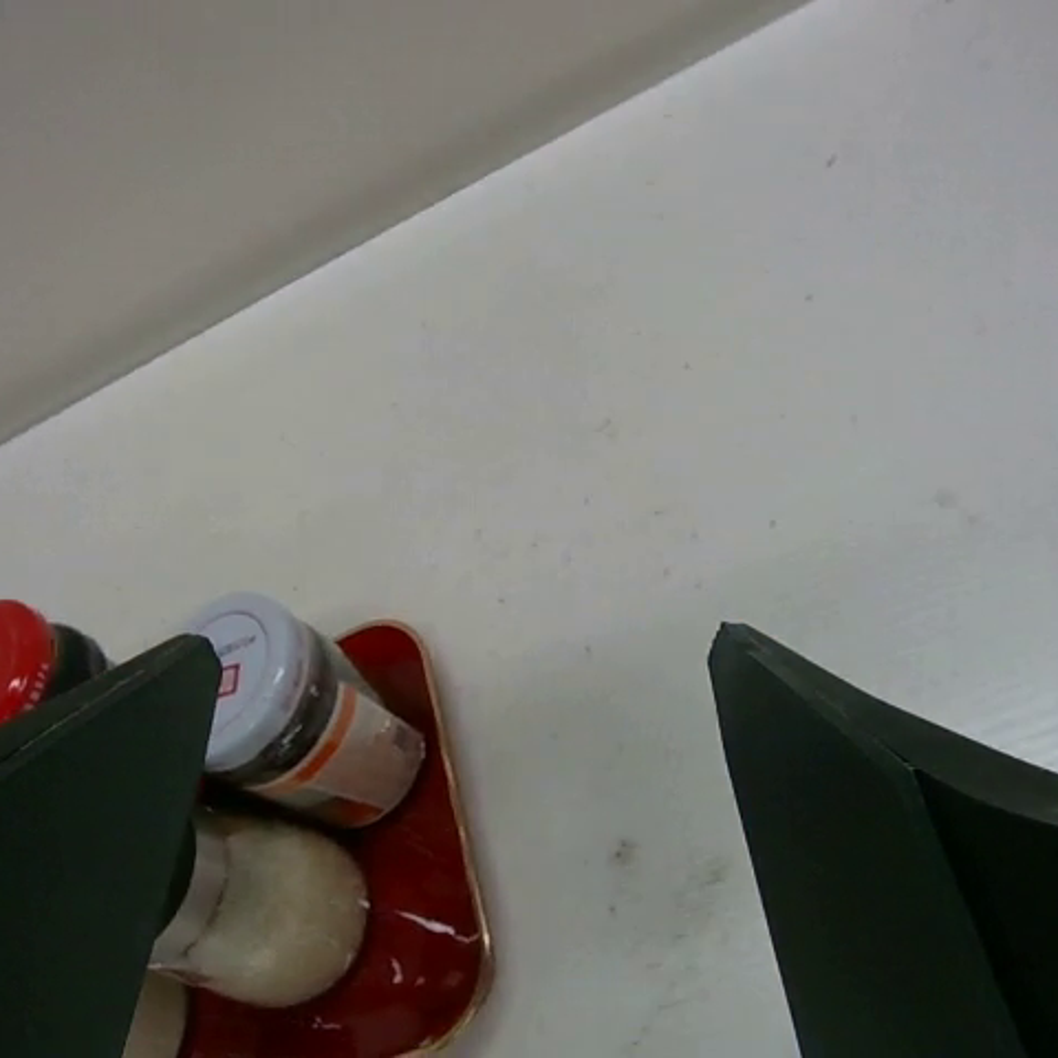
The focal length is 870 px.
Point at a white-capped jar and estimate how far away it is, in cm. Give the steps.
Pixel: (303, 737)
Opposite edges: (240, 786), (340, 651)
Apparent span = sqrt((340 - 240)**2 + (786 - 651)**2) = 168 px
Actual span ~ 5.6 cm
Distance from the camera = focal length * actual span / apparent span = 870 * 5.6 / 168 = 29.0 cm
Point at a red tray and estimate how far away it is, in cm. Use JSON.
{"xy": [415, 986], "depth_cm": 30.5}
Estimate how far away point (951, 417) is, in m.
0.329
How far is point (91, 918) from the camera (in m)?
0.101
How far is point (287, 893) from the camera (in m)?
0.295
